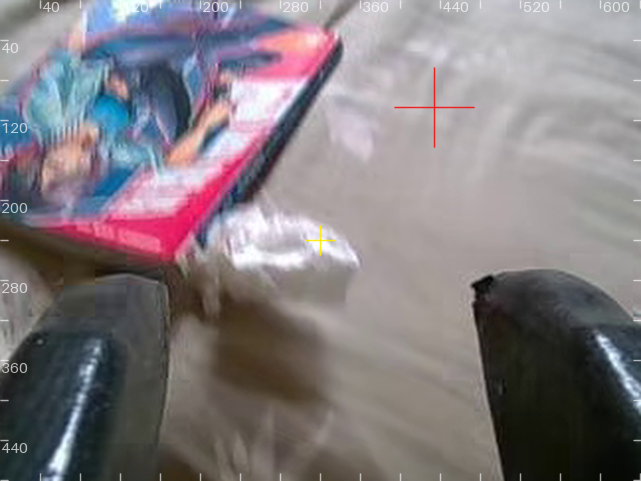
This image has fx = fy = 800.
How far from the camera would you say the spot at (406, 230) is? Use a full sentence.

The scene depth at the spot at (406, 230) is 41.5 cm.

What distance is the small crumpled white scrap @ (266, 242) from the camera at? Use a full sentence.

The small crumpled white scrap @ (266, 242) appears at a camera distance of 36.7 cm.

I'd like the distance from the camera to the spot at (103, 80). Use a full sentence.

The distance between the camera and the spot at (103, 80) comes out to 45.7 cm.

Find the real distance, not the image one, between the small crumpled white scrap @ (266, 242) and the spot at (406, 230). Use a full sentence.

The distance separating the small crumpled white scrap @ (266, 242) and the spot at (406, 230) is roughly 8.5 cm.

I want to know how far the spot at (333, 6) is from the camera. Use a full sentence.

The range from the camera to the spot at (333, 6) is 53.1 cm.

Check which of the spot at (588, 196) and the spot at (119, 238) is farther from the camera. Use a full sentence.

Of the spot at (588, 196) and the spot at (119, 238), the one sitting further away is the spot at (588, 196).

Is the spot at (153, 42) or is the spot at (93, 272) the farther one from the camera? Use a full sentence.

In this photo, of the spot at (153, 42) and the spot at (93, 272), the more distant one is the spot at (153, 42).

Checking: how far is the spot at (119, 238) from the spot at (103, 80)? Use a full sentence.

The vector from the spot at (119, 238) to the spot at (103, 80) has a length of 12.2 cm.

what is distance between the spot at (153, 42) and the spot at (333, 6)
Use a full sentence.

Measured point to point, the spot at (153, 42) and the spot at (333, 6) are 12.4 cm apart.

